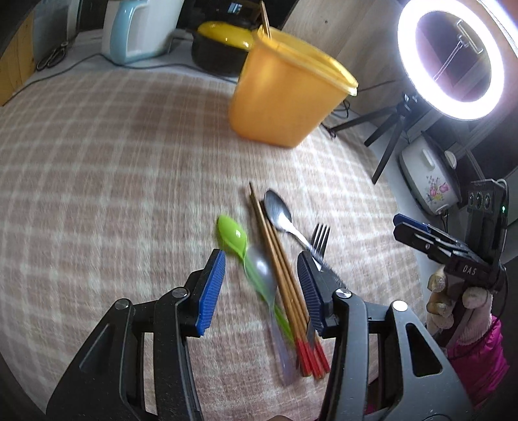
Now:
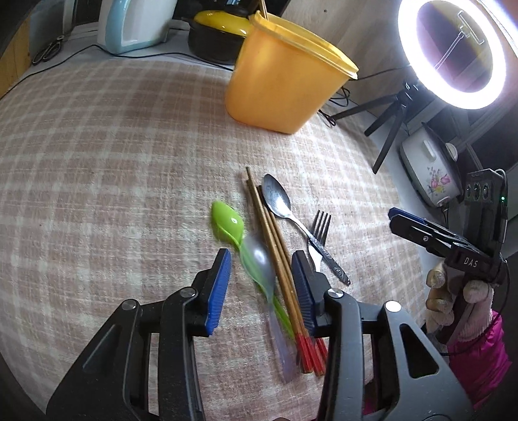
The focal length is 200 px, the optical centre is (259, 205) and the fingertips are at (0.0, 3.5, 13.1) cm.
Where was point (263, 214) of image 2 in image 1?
[265, 227]
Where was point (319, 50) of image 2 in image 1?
[320, 67]
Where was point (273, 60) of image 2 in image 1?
[275, 77]
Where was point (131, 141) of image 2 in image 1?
[138, 155]
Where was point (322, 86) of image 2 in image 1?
[322, 102]
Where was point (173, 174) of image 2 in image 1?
[179, 188]
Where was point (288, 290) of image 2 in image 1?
[289, 298]
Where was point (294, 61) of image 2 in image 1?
[296, 79]
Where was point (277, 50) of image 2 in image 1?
[279, 68]
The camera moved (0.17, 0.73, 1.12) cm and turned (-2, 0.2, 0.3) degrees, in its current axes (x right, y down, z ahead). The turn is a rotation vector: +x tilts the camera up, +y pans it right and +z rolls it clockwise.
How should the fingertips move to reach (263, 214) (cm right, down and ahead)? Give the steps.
In image 1: (265, 227)
Lens distortion: small
With the camera's turn undone = (265, 227) rotated by (2, -0.2, -0.3) degrees = (264, 220)
Shift in y = 220 - 214 = 6 px, too small to triangulate
Estimated depth ≈ 19.7 cm
Right of the camera = (x - centre x) × depth / focal length = (263 - 259) × 19.7 / 200 = 0.4 cm
Down from the camera = (y - centre y) × depth / focal length = (214 - 205) × 19.7 / 200 = 0.9 cm
Offset = (right, down, depth) - fingertips = (0.4, 0.9, 19.7) - (0.0, 3.5, 13.1) = (0.4, -2.6, 6.6) cm
Between the fingers? no
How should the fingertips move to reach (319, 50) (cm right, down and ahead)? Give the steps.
In image 1: (320, 67)
Lens distortion: too large to triangulate
Estimated depth ≈ 15.0 cm
Right of the camera ≈ 6.0 cm
Down from the camera ≈ -15.6 cm
Offset = (right, down, depth) - fingertips = (6.0, -15.6, 15.0) - (0.0, 3.5, 13.1) = (6.0, -19.1, 1.9) cm
Between the fingers? no
